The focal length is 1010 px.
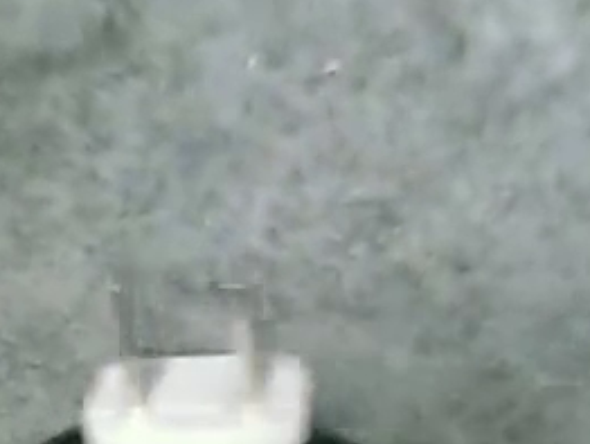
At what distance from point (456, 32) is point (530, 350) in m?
0.037

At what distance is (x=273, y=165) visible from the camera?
0.111 m

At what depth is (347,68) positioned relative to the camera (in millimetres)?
106

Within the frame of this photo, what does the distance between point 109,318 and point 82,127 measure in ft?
0.077

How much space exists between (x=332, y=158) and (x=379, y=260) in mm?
13

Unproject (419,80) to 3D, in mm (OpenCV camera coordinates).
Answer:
(13, -15, 106)

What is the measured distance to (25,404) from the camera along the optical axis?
0.408ft

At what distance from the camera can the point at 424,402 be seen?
4.70 inches

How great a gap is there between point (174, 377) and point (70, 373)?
0.69 inches

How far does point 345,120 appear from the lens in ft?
0.356

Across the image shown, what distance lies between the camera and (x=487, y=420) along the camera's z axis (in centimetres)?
12.0

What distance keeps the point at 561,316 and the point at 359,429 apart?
0.088 feet

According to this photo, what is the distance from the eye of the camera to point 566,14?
103mm

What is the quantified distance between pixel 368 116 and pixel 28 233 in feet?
0.136

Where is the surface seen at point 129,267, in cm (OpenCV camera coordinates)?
(-1.9, 0.5, 11.7)

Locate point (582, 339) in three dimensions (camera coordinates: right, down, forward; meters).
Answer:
(0.032, 0.013, 0.115)

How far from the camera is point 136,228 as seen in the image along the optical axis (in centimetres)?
11.5

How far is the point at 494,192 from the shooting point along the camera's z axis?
0.110 m
